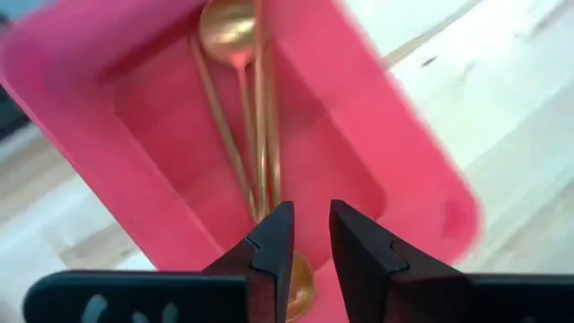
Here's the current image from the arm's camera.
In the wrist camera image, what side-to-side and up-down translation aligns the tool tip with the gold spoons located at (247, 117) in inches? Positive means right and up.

[-1.4, 0.8]

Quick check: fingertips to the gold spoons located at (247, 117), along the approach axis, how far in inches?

3.2

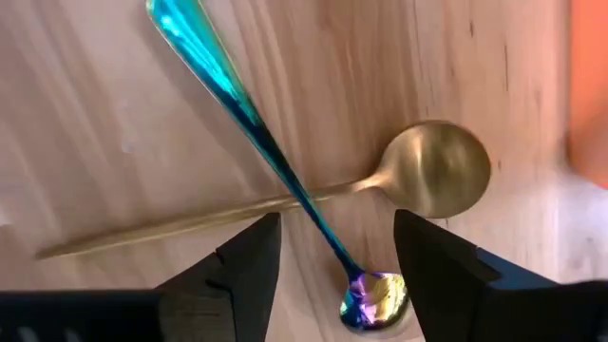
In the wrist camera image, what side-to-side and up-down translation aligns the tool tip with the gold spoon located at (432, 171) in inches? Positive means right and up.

[1.4, 0.6]

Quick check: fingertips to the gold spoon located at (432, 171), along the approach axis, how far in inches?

0.6

